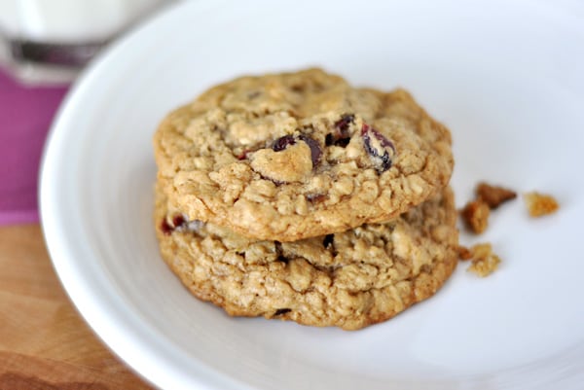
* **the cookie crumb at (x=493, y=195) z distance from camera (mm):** 312
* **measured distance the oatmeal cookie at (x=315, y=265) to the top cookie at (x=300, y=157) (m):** 0.028
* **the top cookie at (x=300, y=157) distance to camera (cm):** 27.1
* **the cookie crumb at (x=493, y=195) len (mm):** 11
